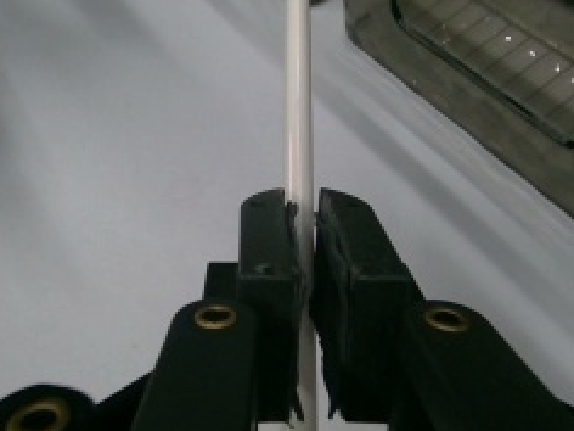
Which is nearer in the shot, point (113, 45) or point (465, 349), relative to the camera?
point (465, 349)

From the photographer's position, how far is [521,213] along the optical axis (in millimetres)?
190

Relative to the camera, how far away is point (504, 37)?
22.4cm

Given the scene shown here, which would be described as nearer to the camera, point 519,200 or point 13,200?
point 519,200

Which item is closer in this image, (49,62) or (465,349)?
(465,349)

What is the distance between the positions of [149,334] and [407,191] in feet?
0.353

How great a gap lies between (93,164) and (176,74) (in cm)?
5.7

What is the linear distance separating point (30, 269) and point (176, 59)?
0.116 metres

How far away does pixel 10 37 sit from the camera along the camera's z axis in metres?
0.272

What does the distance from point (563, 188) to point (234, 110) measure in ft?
0.421

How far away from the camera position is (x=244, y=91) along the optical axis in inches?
9.14

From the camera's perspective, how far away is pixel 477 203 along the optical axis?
194 millimetres

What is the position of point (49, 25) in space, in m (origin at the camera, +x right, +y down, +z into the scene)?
(-0.128, -0.102, 0.272)

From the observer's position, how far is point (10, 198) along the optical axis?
0.224 meters

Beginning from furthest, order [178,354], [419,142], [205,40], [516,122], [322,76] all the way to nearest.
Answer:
[205,40], [322,76], [419,142], [516,122], [178,354]

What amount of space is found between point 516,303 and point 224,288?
12.7 centimetres

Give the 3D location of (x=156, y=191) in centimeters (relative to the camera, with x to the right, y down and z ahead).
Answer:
(-5.4, -1.0, 21.5)

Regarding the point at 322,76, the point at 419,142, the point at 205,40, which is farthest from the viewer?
the point at 205,40

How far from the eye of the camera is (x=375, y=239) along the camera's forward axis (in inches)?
3.21

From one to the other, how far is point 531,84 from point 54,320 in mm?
206

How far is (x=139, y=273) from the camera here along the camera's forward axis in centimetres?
19.9

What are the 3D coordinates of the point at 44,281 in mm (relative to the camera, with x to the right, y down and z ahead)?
(-96, 26, 204)

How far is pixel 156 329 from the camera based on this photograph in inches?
7.43
